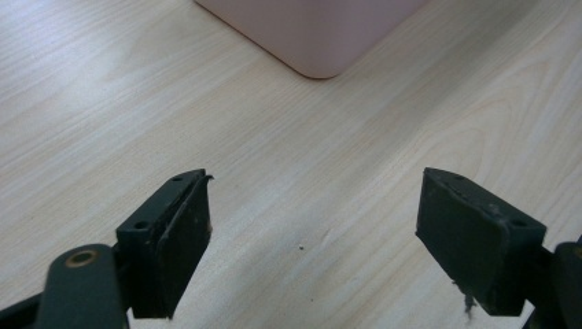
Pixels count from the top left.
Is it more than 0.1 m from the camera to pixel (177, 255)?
no

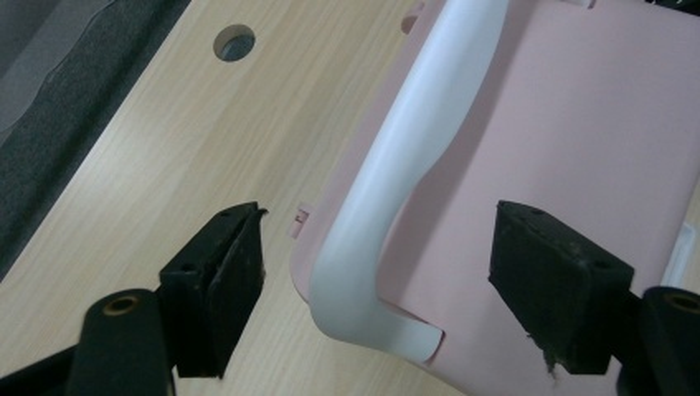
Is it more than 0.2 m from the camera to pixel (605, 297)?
no

